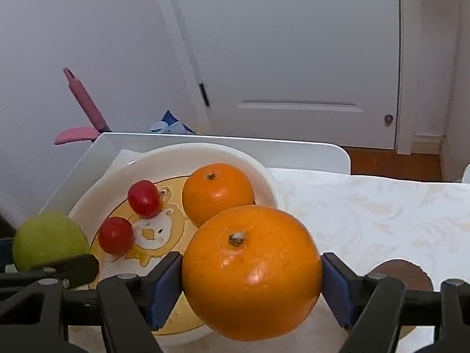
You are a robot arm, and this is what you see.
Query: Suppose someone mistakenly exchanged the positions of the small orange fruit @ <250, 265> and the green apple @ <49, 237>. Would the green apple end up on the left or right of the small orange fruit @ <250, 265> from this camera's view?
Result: right
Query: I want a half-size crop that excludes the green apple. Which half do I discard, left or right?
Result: left
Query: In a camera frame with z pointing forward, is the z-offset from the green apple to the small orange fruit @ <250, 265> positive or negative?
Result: negative
